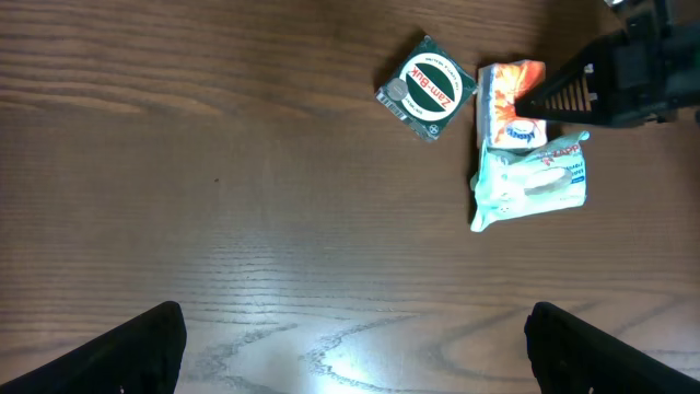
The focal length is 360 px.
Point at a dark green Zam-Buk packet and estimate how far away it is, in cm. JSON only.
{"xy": [429, 89], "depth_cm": 29.7}
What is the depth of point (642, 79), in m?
0.232
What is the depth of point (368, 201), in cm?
31.9
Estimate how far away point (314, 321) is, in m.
0.319
